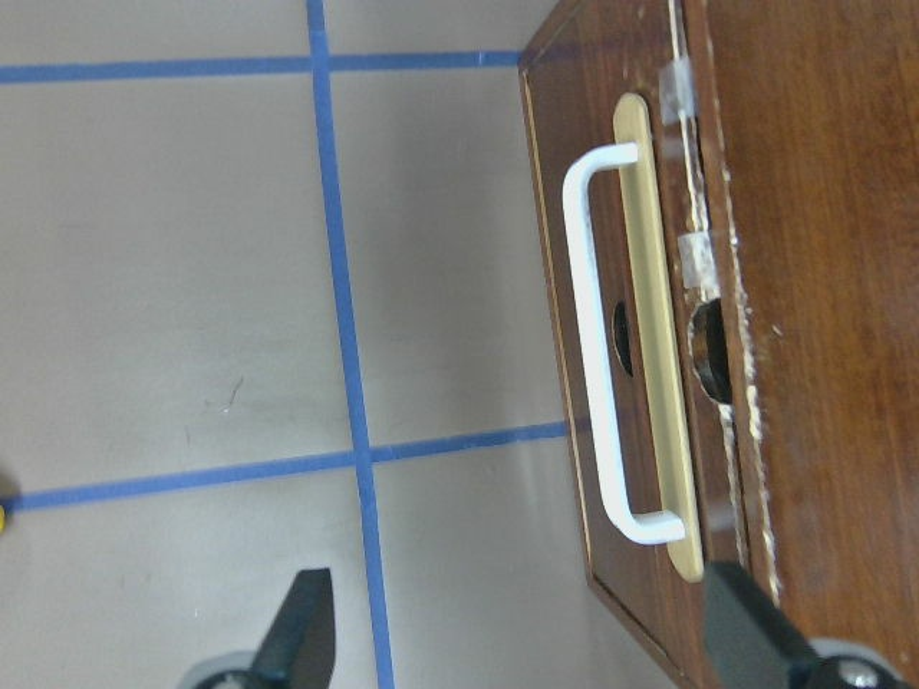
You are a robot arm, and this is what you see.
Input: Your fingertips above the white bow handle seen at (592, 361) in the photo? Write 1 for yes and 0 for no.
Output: 0
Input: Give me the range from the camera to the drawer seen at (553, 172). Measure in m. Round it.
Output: 0.39 metres
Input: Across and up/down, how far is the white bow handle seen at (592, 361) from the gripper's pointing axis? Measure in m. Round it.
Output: right by 0.04 metres, up by 0.04 metres
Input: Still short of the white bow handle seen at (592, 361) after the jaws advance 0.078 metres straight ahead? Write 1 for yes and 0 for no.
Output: 1
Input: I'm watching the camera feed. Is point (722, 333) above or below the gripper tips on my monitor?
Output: above
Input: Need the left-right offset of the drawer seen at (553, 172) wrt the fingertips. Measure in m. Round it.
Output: right by 0.04 metres
